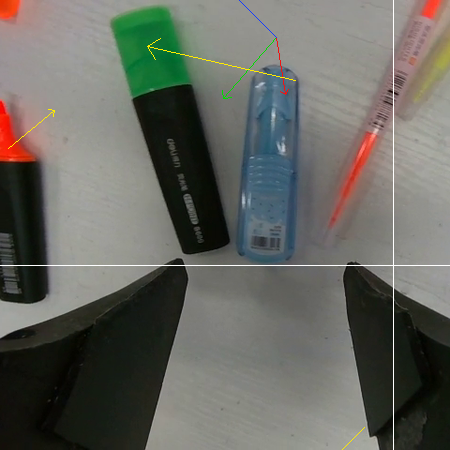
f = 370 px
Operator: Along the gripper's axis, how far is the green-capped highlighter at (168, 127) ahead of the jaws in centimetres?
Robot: approximately 5.1 centimeters
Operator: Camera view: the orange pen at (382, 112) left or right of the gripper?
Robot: right
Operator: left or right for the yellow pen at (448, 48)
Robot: right
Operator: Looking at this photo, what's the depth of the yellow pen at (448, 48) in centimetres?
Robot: approximately 14.9 centimeters
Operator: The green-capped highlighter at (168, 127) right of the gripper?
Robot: no
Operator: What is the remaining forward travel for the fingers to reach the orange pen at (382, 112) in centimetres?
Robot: approximately 5.5 centimeters
